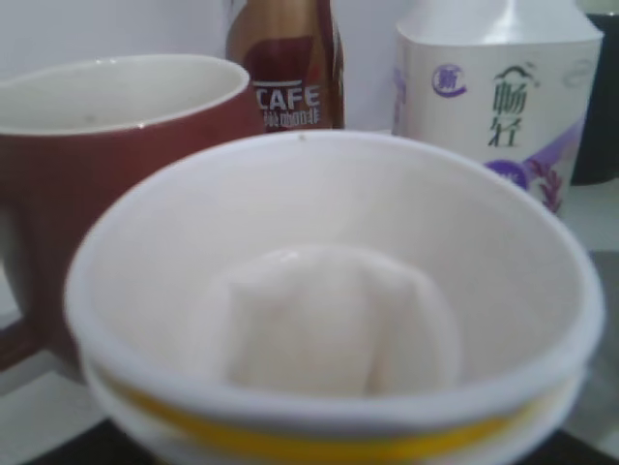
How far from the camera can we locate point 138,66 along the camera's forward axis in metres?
0.171

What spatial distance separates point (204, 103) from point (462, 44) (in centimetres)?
8.4

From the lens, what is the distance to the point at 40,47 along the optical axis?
10.82 inches

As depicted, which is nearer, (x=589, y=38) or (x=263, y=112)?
(x=589, y=38)

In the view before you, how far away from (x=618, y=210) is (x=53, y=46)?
31.1cm

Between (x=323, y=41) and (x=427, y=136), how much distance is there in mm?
89

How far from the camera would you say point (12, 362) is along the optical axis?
14.4 centimetres

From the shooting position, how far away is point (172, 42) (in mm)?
290

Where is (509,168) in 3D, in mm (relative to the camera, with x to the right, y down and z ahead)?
(61, -15, 147)

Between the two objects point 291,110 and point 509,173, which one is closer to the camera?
point 509,173

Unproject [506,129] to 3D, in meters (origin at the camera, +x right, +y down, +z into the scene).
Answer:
(0.058, -0.026, 0.141)

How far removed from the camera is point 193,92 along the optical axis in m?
0.166

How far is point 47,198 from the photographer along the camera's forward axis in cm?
11.5

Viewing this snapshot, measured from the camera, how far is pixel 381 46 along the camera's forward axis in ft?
1.068

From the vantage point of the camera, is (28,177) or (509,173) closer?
(28,177)

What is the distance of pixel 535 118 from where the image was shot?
140 mm

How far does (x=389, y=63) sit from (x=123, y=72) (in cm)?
20.9

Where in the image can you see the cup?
(329,290)
